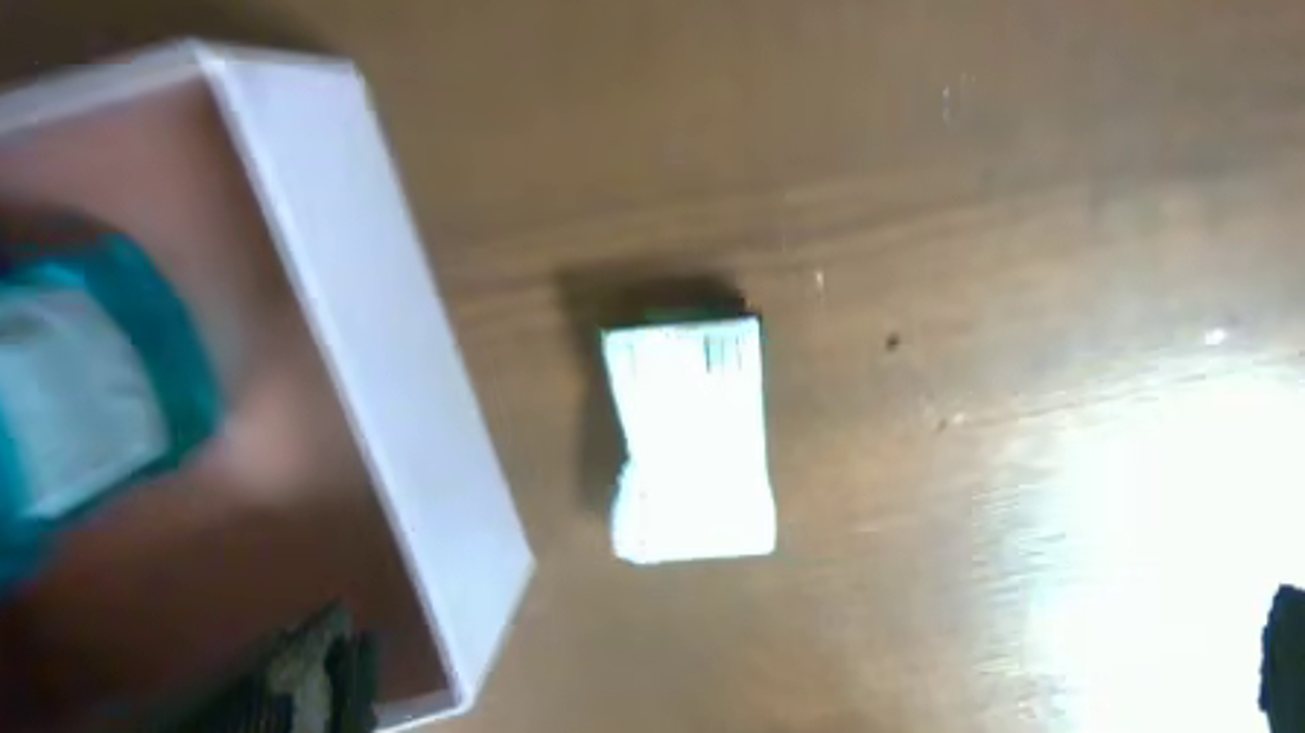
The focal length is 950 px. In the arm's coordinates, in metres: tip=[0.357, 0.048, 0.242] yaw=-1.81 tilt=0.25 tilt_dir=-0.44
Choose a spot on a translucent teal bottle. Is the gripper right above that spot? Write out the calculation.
Translucent teal bottle: at (36, 395)
Spot straight below the gripper: (745, 271)
Gap right in the image ≈ -0.193 m
Gap up in the image ≈ -0.021 m
Image right, in the arm's axes = (cos(yaw), sin(yaw)) = (cos(-1.81), sin(-1.81)) = (-0.237, -0.972)
Image up, in the arm's axes = (-sin(yaw), cos(yaw)) = (0.972, -0.237)
Move = gap right * image right + gap up * image up = -0.193 * (-0.237, -0.972) + (-0.021) * (0.972, -0.237) = (0.025, 0.193) m
Target = tip + move = (0.357, 0.048) + (0.025, 0.193) = (0.382, 0.241) m
Length of the move = sqrt(0.025^2 + 0.193^2) = 0.195 m
Lined up (within 0.02 m)? 0.195 >= 0.02, so no
